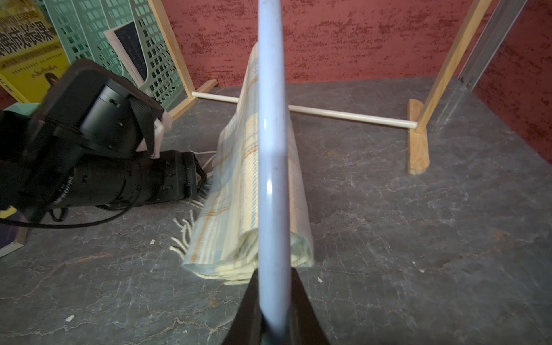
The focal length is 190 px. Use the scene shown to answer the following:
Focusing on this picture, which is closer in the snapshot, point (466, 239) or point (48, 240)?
point (466, 239)

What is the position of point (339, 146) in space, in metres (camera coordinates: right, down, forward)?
(0.140, -0.045, 0.406)

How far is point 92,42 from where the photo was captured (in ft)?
1.707

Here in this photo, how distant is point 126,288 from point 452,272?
1.391 feet

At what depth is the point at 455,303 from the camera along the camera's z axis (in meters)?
0.219

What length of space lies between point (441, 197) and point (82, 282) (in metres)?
0.549

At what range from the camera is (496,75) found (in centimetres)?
48.2

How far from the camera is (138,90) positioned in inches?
7.44

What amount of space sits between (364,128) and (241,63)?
1.385 feet

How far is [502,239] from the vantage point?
25.7 cm

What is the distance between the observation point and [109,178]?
19.6cm

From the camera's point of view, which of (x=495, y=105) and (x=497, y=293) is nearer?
(x=497, y=293)

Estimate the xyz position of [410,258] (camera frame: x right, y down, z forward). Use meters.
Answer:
(0.182, 0.110, 0.254)

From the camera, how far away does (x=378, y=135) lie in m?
0.412

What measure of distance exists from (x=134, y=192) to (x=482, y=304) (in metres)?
0.414

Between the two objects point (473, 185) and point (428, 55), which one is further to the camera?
point (428, 55)

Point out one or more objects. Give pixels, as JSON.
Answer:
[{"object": "thin light-blue curved hanger", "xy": [273, 119]}]

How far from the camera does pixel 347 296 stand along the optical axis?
0.770 ft
